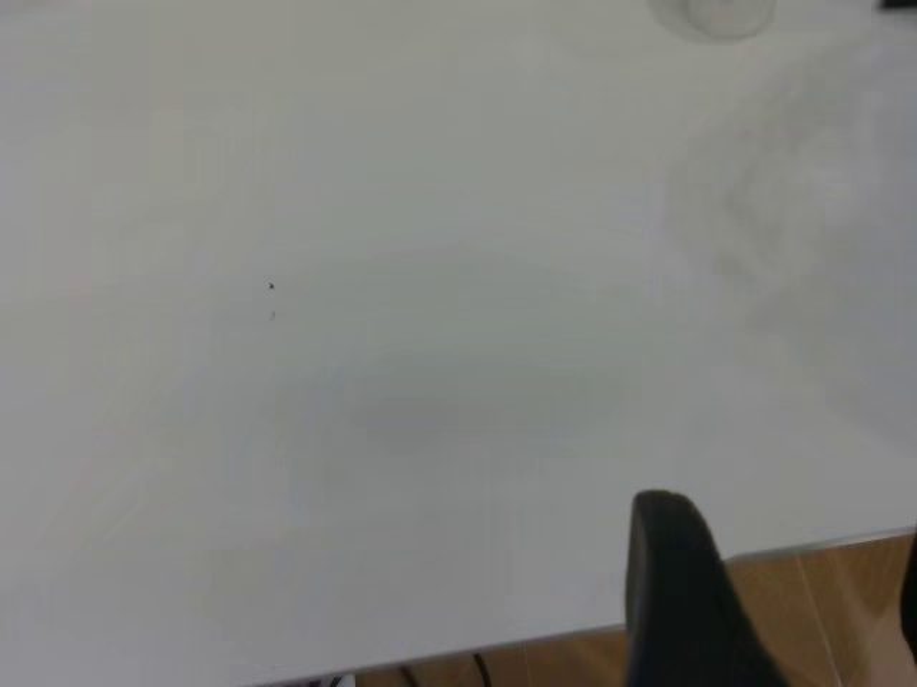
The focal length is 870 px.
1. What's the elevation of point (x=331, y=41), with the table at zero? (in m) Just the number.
0.000
